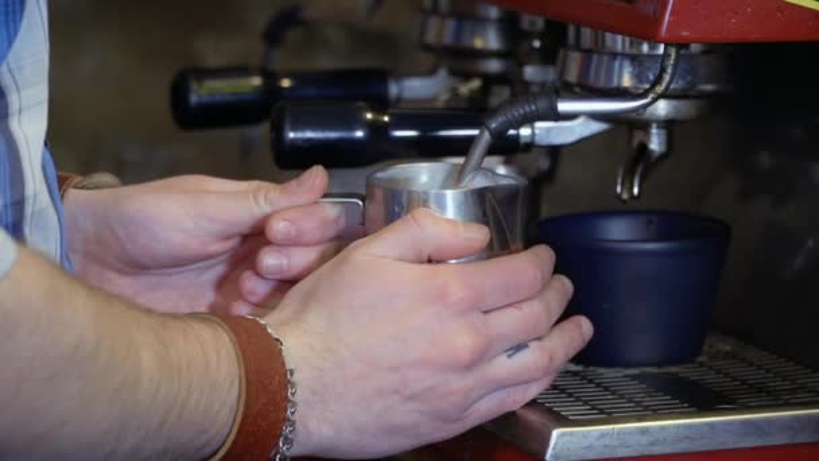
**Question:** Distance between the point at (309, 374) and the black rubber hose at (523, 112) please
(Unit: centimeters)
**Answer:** 17.9

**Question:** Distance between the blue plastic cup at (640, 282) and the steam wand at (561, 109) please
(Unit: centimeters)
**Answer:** 10.3

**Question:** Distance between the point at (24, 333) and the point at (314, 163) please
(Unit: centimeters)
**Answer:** 29.1

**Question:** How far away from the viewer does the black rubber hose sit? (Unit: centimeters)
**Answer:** 100.9

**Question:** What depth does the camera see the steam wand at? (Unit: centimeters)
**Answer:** 104.7

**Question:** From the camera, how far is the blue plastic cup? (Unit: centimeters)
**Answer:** 104.8

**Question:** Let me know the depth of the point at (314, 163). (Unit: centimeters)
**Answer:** 110.9

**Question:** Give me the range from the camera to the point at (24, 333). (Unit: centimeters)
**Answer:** 85.5

